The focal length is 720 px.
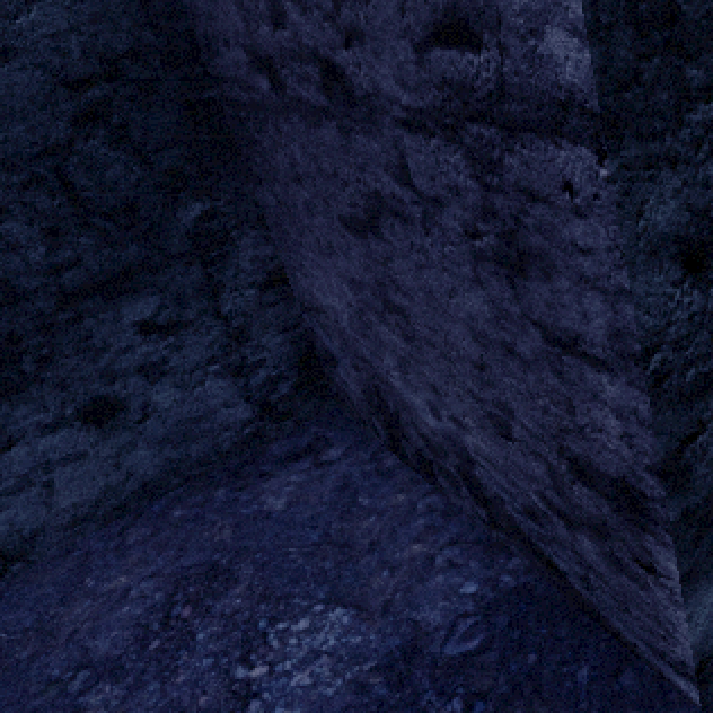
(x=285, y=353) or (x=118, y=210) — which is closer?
(x=118, y=210)

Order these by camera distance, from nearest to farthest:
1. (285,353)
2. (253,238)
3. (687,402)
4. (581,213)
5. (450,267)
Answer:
(581,213) < (687,402) < (450,267) < (253,238) < (285,353)

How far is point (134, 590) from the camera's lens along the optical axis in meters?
3.23

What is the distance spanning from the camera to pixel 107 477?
145 inches

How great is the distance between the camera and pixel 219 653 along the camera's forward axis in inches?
108

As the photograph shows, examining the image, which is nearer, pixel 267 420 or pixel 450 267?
pixel 450 267

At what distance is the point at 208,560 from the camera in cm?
324

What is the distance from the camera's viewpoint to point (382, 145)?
208cm

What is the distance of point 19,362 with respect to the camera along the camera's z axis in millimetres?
3358

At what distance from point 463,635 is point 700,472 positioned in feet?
3.64

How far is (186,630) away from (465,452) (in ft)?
4.22

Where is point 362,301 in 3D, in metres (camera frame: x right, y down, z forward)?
(0.03, -0.23, 2.88)

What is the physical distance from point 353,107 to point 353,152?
0.59 feet

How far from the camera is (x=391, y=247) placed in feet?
7.77

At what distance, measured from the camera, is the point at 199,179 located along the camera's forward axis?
3.43 meters

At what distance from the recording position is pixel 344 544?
3.04 meters

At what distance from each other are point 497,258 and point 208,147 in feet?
6.72

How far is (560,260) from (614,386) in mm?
315

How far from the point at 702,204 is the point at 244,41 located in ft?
6.30

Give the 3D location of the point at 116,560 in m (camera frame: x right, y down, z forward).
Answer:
(-1.08, 0.92, 3.46)

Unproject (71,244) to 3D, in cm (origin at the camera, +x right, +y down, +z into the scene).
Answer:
(-125, -50, 330)

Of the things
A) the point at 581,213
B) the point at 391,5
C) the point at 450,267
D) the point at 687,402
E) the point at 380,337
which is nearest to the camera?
the point at 581,213

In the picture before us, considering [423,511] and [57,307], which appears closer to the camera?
[423,511]
